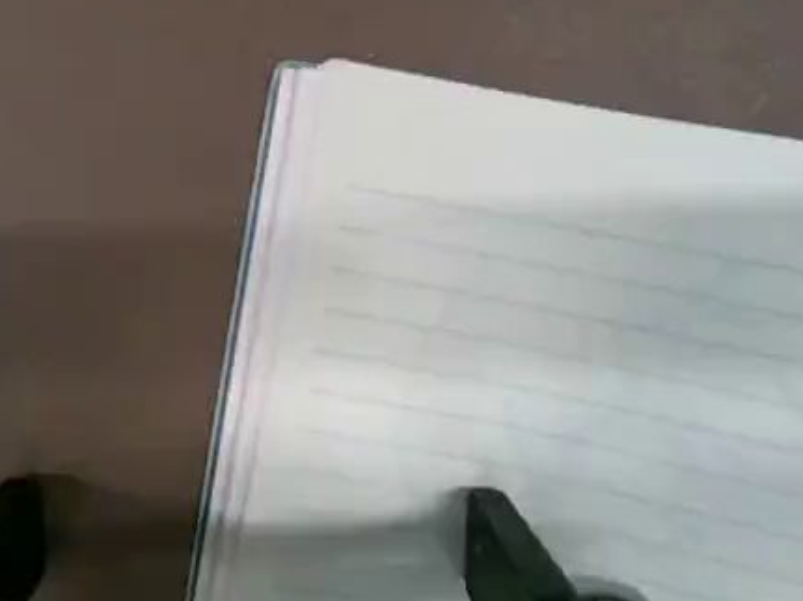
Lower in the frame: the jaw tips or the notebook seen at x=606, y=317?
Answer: the jaw tips
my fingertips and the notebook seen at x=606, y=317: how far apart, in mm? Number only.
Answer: 80
